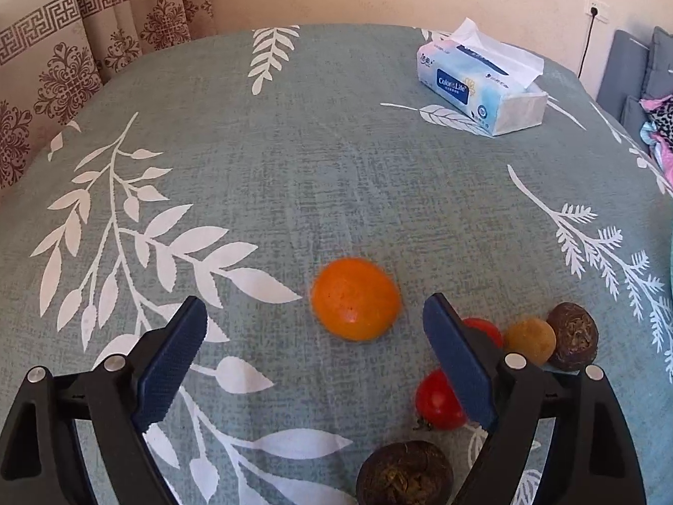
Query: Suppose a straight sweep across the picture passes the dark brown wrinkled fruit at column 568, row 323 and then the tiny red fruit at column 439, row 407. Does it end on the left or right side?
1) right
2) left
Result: 2) left
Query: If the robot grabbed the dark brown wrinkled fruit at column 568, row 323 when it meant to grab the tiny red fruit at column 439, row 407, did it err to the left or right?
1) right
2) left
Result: 1) right
